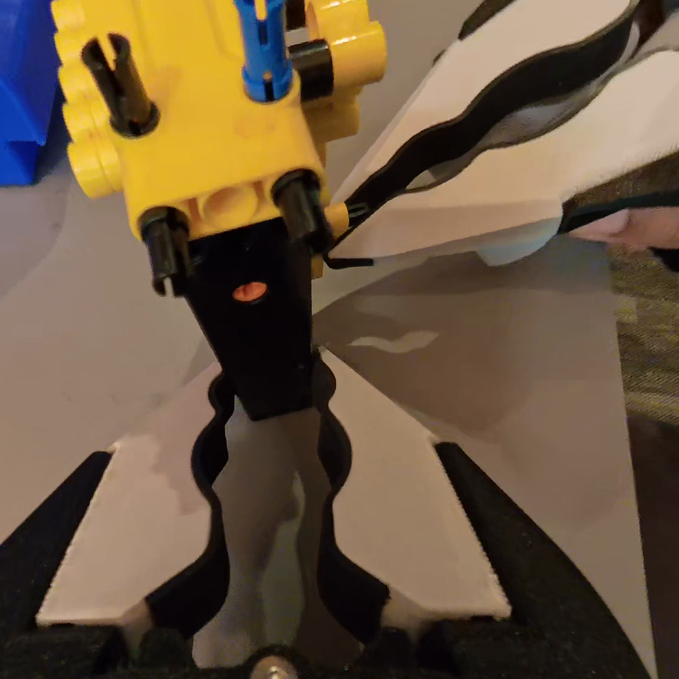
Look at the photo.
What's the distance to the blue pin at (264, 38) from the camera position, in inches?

Depth: 2.3 in.

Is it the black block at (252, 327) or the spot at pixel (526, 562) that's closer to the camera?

I'd say the spot at pixel (526, 562).

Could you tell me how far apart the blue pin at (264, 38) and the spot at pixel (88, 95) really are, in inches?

My estimate is 1.5 in.

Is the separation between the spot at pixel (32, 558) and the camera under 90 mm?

yes

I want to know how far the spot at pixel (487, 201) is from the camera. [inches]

That's 5.1 in.

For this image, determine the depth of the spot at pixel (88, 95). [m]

Around 0.077 m.

